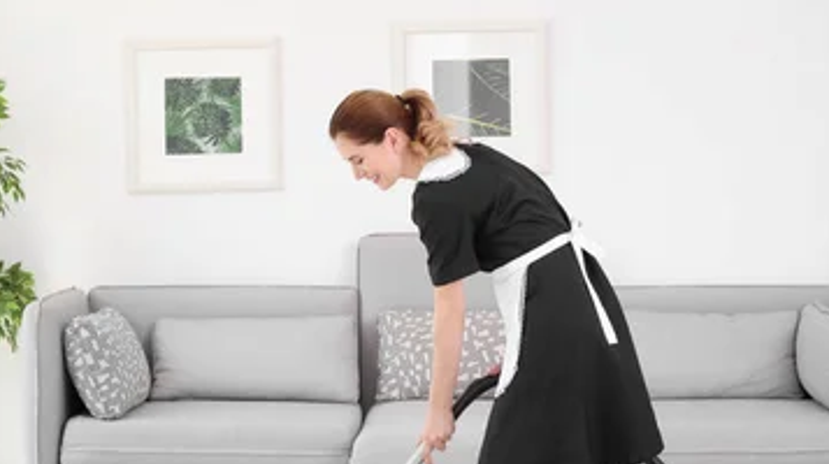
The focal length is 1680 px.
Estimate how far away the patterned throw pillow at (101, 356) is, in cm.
499.2
